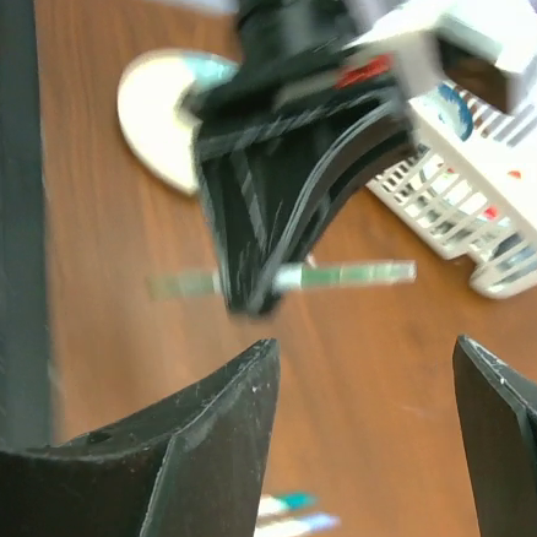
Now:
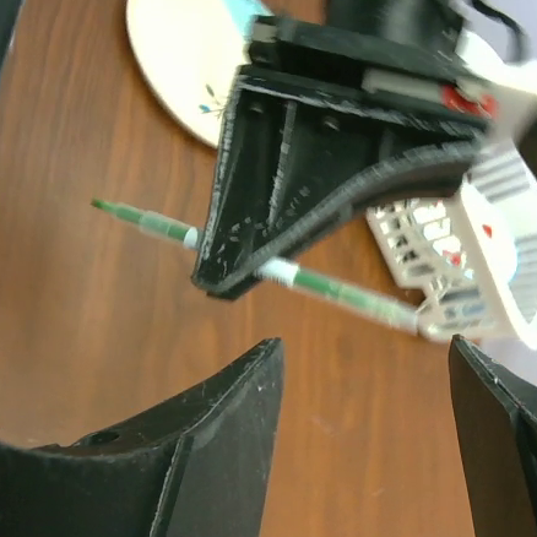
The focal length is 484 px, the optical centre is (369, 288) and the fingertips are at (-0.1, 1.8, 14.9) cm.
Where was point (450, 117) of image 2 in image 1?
[356, 90]
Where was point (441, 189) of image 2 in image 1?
[385, 154]
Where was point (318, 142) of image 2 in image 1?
[271, 166]
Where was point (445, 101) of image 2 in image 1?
[339, 81]
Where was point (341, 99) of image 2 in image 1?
[267, 125]
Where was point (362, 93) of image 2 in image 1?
[275, 114]
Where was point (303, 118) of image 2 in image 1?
[253, 153]
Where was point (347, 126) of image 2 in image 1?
[288, 141]
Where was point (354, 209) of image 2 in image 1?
[332, 204]
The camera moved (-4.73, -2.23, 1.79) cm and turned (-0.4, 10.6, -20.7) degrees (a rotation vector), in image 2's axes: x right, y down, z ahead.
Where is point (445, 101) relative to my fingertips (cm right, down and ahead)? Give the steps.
Match in image 1: (339, 81)
Lens distortion: small
Corrected for the turn = (339, 81) rotated by (0.4, -10.6, 20.7) degrees = (327, 61)
Shift in x = 327 - 445 = -118 px
Pixels from centre = 327 - 369 = -42 px
Depth = (focal length * move right - pixels from centre * move ahead) / shift = (484 * (-4.73) - (-42) * 1.79) / (-118) = (-2289.32 - (-75.18)) / (-118) = -2214.14 / (-118) = 18.8 cm
Right of the camera = (x - centre x) * depth / focal length = (445 - 369) * 18.8 / 484 = 3.0 cm
Down from the camera = (y - centre y) * depth / focal length = (101 - 288) * 18.8 / 484 = -7.3 cm
From the fingertips = (right, down, depth) - fingertips = (3.0, -7.3, 18.8) - (-0.1, 1.8, 14.9) = (3.1, -9.1, 3.9) cm
Would the fingertips close on that exact spot? no
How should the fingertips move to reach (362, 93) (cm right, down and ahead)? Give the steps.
Match in image 1: (275, 114)
Lens distortion: small
Corrected for the turn = (275, 114) rotated by (0.4, -10.6, 20.7) degrees = (252, 63)
Shift in x = 252 - 362 = -110 px
Pixels from centre = 252 - 369 = -117 px
Depth = (focal length * move right - pixels from centre * move ahead) / shift = (484 * (-4.73) - (-117) * 1.79) / (-110) = (-2289.32 - (-209.43)) / (-110) = -2079.89 / (-110) = 18.9 cm
Right of the camera = (x - centre x) * depth / focal length = (362 - 369) * 18.9 / 484 = -0.3 cm
Down from the camera = (y - centre y) * depth / focal length = (93 - 288) * 18.9 / 484 = -7.6 cm
From the fingertips = (right, down, depth) - fingertips = (-0.3, -7.6, 18.9) - (-0.1, 1.8, 14.9) = (-0.2, -9.4, 4.0) cm
Would the fingertips close on that exact spot? no
